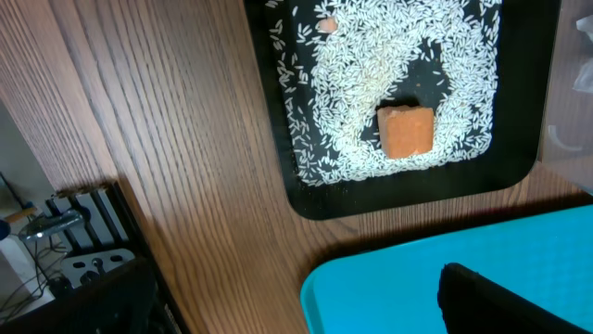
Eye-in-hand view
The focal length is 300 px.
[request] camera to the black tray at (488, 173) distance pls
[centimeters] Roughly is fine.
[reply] 26 cm.
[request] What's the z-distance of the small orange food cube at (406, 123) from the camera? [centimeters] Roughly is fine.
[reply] The camera is 22 cm from the small orange food cube at (406, 123).
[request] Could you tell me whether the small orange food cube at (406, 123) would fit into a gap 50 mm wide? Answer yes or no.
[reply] yes
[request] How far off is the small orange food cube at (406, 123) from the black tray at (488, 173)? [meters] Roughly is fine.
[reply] Looks like 0.10 m.
